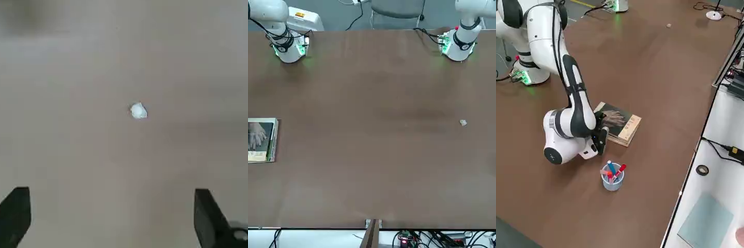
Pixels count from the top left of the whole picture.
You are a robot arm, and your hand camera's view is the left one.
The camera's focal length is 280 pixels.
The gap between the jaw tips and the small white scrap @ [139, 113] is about 18 in.
